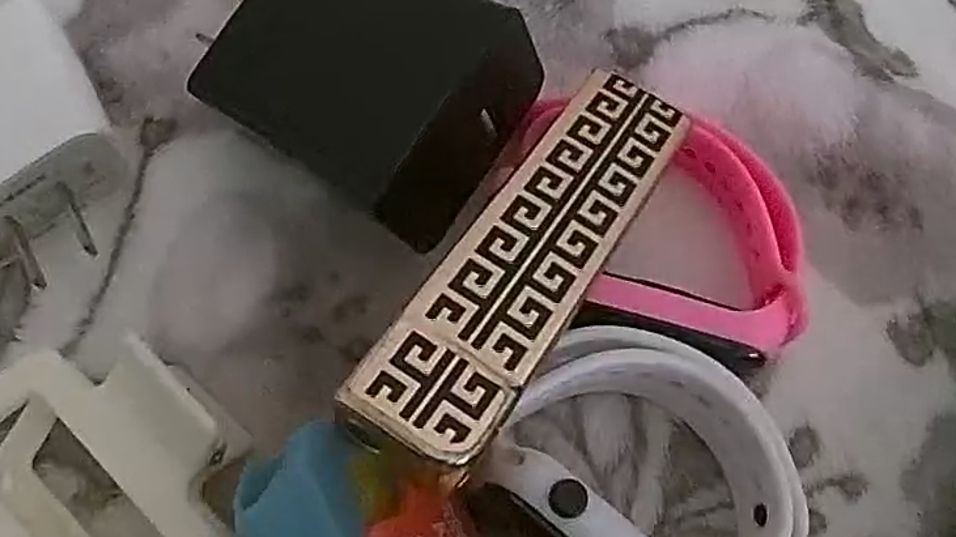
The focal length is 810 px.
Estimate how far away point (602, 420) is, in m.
0.145
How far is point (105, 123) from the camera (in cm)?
13.8
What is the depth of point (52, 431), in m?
0.147
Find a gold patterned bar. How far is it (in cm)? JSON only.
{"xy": [518, 259], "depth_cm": 11.7}
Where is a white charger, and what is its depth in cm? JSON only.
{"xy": [3, 131], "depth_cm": 13.3}
